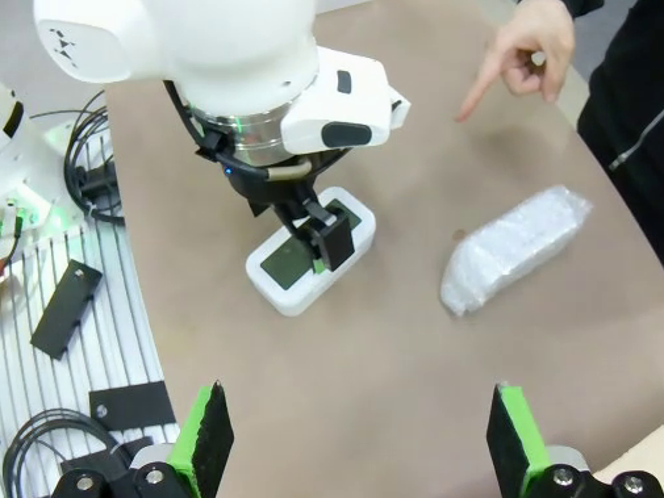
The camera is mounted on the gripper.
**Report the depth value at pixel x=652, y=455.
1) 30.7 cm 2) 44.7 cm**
1) 30.7 cm

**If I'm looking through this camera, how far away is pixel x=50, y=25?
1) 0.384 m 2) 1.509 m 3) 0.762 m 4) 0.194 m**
4) 0.194 m

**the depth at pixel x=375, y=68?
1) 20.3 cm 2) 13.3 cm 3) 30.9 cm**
3) 30.9 cm

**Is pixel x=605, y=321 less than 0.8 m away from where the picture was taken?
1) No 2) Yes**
2) Yes

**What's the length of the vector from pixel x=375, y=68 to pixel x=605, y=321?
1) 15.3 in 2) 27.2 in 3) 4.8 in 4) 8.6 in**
1) 15.3 in

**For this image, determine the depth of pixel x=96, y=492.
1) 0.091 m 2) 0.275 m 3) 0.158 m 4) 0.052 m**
1) 0.091 m

